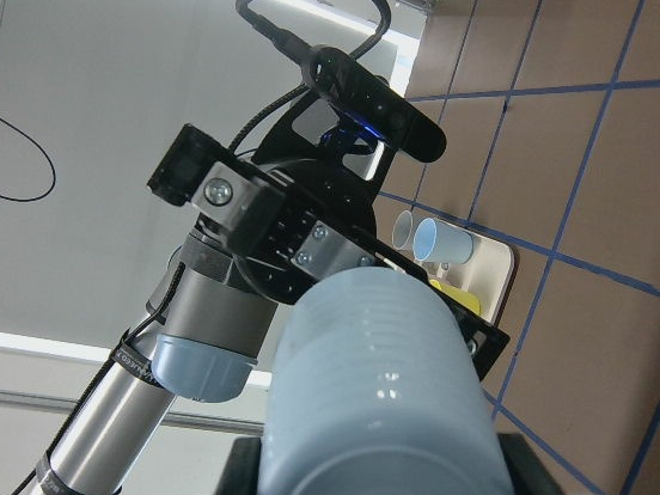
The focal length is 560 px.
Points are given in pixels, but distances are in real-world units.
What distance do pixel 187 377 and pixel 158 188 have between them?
19.2cm

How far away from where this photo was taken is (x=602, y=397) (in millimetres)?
648

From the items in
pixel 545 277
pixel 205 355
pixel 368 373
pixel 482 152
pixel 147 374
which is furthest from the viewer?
pixel 482 152

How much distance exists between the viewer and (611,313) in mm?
665

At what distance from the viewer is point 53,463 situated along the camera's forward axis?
0.447 m

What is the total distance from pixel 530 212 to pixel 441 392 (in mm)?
794

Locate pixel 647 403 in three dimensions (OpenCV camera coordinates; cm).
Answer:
(34.3, 16.9, 59.1)

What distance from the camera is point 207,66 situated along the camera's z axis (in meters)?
1.606

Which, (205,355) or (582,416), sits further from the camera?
(582,416)

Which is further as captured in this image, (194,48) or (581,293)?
(194,48)

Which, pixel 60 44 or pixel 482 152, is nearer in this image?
pixel 482 152

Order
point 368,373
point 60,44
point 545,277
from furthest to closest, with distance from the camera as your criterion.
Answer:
1. point 60,44
2. point 545,277
3. point 368,373

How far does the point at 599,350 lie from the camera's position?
2.191ft

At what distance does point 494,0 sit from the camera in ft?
3.644

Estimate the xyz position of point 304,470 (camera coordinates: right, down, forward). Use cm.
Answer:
(-0.5, 4.4, 10.8)

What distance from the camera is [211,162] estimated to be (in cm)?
19.9

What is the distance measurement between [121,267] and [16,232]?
30.7cm

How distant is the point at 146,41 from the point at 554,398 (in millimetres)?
1386

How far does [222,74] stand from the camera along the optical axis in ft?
5.324

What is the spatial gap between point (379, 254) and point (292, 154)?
0.087 meters

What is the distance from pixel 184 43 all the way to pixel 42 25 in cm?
36.2

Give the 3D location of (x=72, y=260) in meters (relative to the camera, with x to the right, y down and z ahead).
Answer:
(-0.788, 0.039, 1.710)

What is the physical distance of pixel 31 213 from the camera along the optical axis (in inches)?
64.37
